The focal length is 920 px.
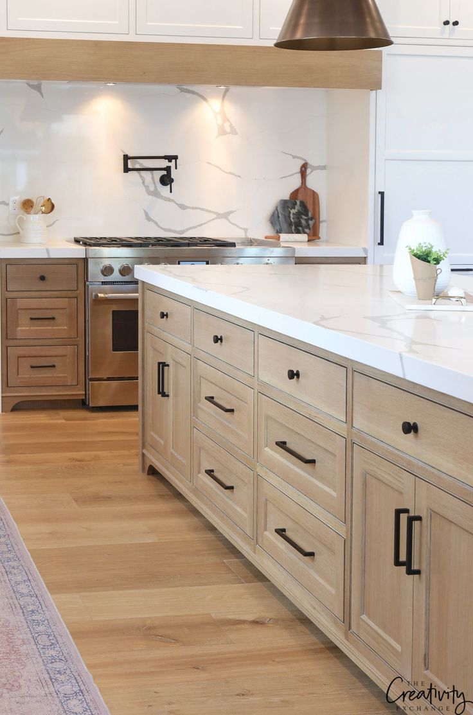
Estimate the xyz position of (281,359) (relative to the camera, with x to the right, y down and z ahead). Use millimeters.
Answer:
(117, 5, 2393)

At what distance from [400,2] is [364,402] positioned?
3.80 m

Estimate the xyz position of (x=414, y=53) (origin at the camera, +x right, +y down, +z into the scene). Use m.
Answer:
(0.99, -1.69, 5.12)

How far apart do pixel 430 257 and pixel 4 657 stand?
152cm

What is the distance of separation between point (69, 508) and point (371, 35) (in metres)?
1.92

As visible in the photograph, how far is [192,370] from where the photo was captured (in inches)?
125

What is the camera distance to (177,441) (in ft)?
11.1

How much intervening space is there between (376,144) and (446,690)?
3.94 metres

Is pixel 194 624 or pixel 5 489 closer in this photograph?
pixel 194 624

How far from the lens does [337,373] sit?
2.06 m

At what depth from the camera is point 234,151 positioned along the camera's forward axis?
569cm

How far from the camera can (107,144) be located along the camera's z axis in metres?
5.51

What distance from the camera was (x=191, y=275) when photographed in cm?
336

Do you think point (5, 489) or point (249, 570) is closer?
point (249, 570)

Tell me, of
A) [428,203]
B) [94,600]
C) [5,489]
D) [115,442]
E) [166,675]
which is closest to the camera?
[166,675]

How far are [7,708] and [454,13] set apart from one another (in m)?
4.50

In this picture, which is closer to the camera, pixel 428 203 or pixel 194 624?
pixel 194 624

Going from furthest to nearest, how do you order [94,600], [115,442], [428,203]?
[428,203]
[115,442]
[94,600]

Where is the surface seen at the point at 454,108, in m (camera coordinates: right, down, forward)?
(1.23, -1.41, 5.21)

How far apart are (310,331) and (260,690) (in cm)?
81

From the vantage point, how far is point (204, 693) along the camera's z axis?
2.04m

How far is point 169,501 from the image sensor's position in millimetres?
3506

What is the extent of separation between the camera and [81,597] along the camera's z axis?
8.46 ft
